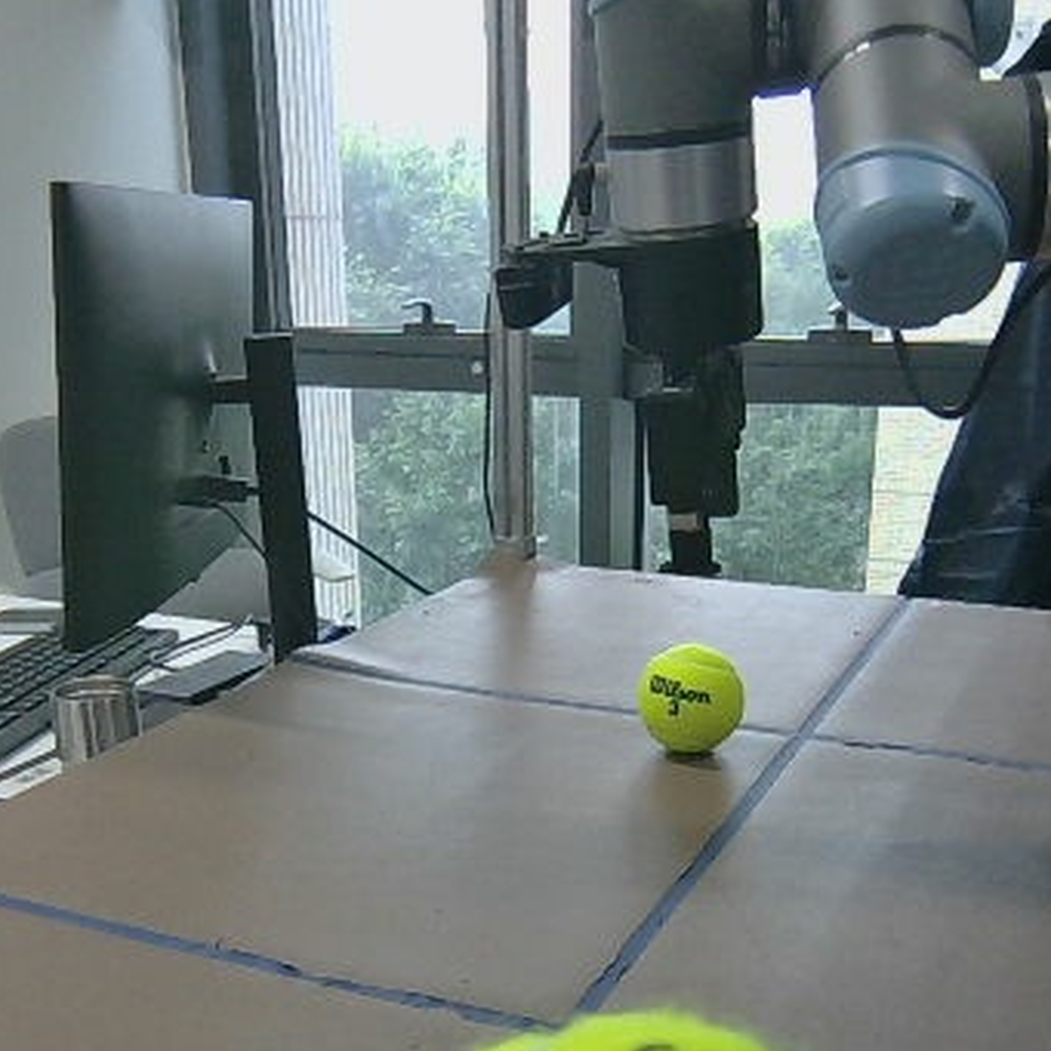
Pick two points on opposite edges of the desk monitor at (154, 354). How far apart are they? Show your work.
True span ≈ 31.1 cm
Opposite edges: (151, 193), (160, 603)
Span in pixels = √((160 - 151)² + (603 - 193)²) = 410 px
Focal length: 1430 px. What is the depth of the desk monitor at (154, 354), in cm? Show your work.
Depth = focal length · true span / span in pixels = 1430 · 31.1 / 410 = 108.5 cm
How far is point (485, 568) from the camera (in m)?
1.403
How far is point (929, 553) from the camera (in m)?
2.382
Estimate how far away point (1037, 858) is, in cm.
76.7
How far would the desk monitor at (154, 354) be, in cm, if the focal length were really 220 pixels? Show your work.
Depth = focal length · true span / span in pixels = 220 · 31.1 / 410 = 16.7 cm
